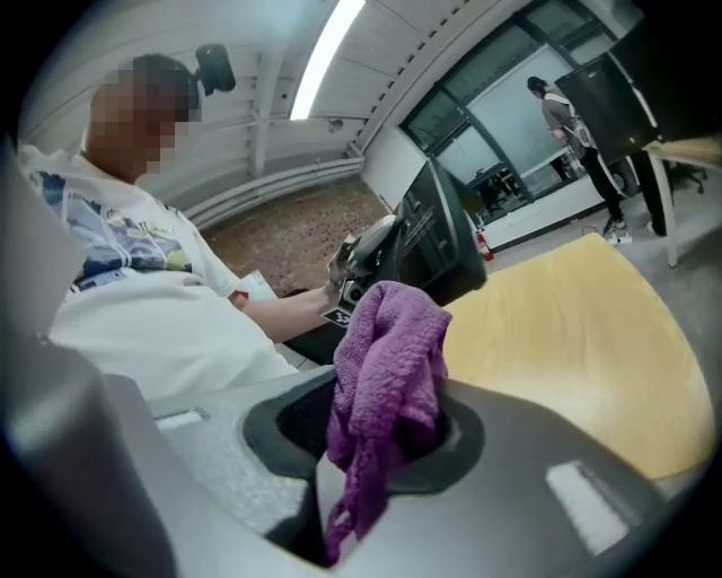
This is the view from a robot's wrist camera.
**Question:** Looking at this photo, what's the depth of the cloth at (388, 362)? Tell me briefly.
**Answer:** Looks like 7.3 centimetres.

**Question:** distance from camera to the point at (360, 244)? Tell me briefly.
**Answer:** Looks like 22.8 centimetres.

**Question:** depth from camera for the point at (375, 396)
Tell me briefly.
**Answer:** 6.9 centimetres or so.

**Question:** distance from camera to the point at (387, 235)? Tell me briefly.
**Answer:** 20.0 centimetres from the camera.

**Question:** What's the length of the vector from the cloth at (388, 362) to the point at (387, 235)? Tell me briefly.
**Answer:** I'd say 16.0 centimetres.

